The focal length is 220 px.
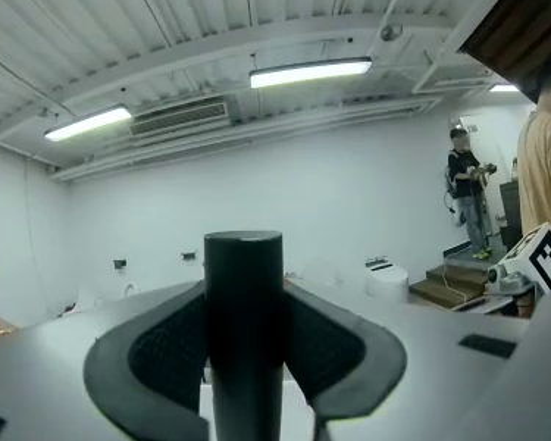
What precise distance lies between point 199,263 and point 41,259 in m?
2.353

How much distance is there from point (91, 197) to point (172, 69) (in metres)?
2.741

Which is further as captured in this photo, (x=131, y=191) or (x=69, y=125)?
(x=131, y=191)

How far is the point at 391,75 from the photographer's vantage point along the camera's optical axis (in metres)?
2.439

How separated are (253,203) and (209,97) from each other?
1474 millimetres

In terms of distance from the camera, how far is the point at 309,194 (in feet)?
9.800

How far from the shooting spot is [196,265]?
289.9cm

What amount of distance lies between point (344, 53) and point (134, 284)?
12.420ft

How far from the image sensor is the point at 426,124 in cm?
310.6

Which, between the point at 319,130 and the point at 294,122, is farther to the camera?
the point at 319,130

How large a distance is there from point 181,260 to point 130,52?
8.431 ft

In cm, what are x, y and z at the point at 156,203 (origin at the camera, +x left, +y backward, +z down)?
(170.8, -289.4, -19.8)

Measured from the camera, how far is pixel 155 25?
3.528 feet

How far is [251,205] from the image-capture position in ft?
9.691

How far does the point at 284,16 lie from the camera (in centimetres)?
130.3

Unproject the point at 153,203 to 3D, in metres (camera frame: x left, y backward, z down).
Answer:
(1.757, -2.893, -0.196)

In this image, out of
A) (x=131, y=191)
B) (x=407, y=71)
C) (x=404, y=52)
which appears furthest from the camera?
(x=131, y=191)

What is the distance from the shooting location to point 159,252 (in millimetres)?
2879

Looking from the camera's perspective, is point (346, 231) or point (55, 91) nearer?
point (55, 91)

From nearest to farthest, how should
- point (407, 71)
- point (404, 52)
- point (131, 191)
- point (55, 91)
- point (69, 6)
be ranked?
point (69, 6)
point (55, 91)
point (404, 52)
point (407, 71)
point (131, 191)

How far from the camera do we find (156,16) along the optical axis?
99.6 centimetres

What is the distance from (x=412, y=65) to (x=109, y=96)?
11.636 feet

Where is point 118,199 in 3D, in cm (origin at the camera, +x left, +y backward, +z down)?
(239.6, -286.5, -24.3)
